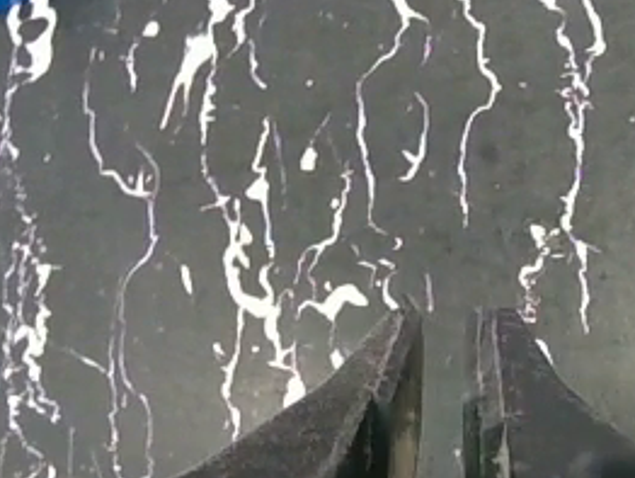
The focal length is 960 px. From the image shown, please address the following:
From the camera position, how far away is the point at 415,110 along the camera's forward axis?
0.292 m

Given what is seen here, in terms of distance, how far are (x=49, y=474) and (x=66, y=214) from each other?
0.092 meters

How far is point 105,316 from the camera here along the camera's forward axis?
35.0 centimetres

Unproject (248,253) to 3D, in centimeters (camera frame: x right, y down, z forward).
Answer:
(-2.1, 0.5, 32.0)

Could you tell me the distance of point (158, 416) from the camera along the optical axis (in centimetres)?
32.9

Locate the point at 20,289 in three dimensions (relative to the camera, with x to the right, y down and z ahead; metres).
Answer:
(-0.107, 0.018, 0.375)

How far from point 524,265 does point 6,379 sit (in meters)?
0.205

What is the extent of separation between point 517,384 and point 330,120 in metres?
0.213

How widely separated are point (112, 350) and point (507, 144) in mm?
158

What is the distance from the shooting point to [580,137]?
26.1 cm

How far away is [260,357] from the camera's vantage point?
0.311 metres

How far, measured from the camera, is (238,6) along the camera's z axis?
33.9 centimetres

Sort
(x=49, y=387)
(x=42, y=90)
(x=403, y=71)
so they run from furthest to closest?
(x=42, y=90)
(x=49, y=387)
(x=403, y=71)

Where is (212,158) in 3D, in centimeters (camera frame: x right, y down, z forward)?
(-3.4, -2.7, 33.4)

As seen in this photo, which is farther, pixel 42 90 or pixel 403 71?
pixel 42 90

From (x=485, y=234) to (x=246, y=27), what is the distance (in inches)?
4.70

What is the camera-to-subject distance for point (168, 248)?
13.34 inches

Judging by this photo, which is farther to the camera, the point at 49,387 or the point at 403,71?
the point at 49,387

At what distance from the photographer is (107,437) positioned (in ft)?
1.117

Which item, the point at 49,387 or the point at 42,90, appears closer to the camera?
the point at 49,387

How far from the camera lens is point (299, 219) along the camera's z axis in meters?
0.311

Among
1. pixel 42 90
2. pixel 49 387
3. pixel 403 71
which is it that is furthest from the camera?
pixel 42 90

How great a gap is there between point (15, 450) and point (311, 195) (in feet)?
0.481
